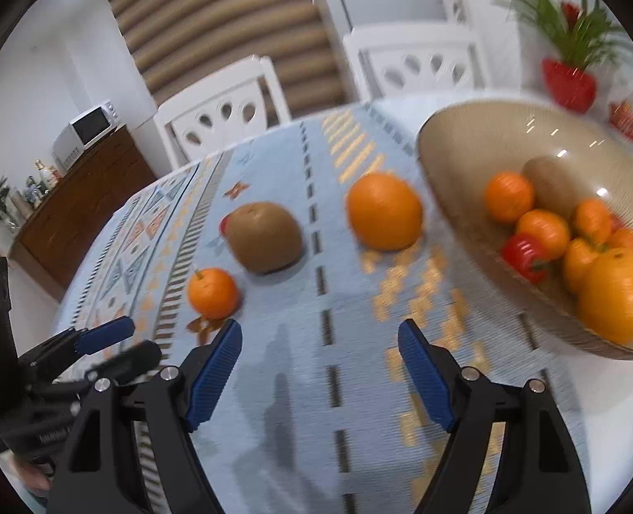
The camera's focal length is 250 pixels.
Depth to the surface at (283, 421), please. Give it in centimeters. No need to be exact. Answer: Around 13 cm
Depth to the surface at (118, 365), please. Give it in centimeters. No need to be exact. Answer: Around 10 cm
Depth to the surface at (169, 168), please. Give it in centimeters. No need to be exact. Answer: Around 169 cm
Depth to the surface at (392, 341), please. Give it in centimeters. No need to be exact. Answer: Around 14 cm
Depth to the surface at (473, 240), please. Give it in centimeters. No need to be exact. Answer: Around 9 cm
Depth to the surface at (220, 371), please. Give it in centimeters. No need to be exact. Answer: Around 9 cm
